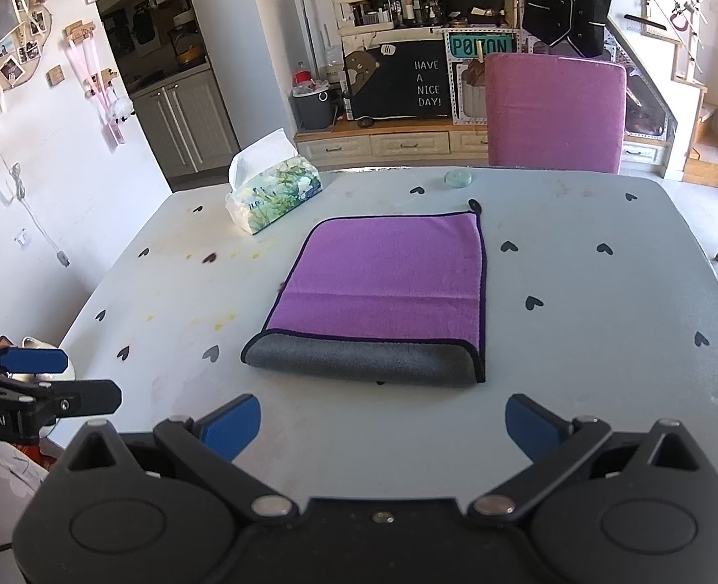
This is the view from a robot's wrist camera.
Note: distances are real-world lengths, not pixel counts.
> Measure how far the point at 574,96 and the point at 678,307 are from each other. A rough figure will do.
approx. 62 inches
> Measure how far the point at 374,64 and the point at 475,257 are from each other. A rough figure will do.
approx. 74 inches
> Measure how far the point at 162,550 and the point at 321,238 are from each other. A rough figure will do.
approx. 24 inches
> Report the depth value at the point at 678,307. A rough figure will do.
approx. 15 inches
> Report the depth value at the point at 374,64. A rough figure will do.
approx. 75 inches
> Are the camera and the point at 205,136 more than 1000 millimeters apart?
yes
